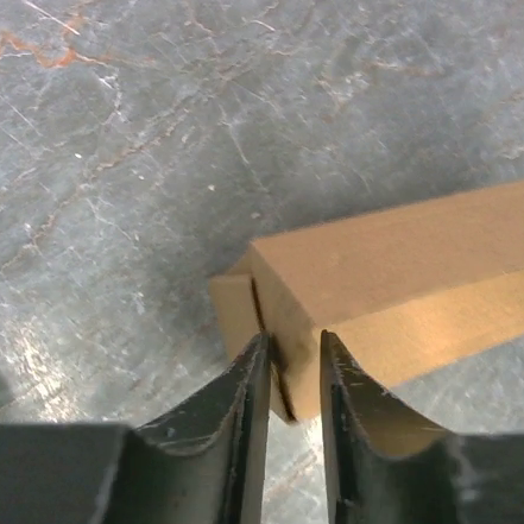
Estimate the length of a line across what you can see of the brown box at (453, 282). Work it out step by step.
Actual span ≈ 6.2 cm
Edge pixels: (423, 202), (480, 350)
Span in pixels = √((480 − 423)² + (350 − 202)²) = 159 px
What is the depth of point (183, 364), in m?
0.232
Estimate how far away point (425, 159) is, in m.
0.279
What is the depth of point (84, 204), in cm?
21.7
